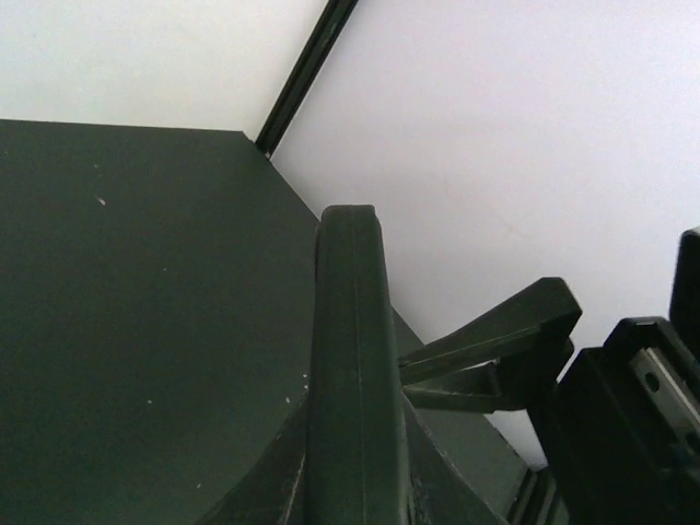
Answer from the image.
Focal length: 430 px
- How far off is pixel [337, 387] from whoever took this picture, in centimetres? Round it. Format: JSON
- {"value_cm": 7}
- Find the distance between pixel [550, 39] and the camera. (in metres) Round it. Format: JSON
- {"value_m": 0.53}
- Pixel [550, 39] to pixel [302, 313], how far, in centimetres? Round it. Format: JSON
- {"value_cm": 46}
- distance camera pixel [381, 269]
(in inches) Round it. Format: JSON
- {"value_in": 3}
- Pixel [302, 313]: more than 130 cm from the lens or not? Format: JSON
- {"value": false}
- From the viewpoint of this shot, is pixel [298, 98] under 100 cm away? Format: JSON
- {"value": true}
